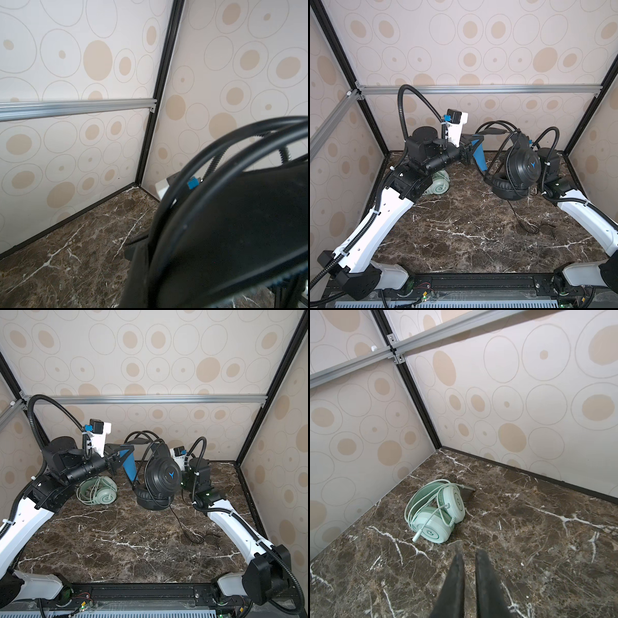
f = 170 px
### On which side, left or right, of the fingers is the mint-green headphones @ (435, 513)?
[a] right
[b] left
[b] left

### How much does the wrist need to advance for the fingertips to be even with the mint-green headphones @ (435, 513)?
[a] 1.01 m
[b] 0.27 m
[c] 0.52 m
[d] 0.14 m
[b] 0.27 m

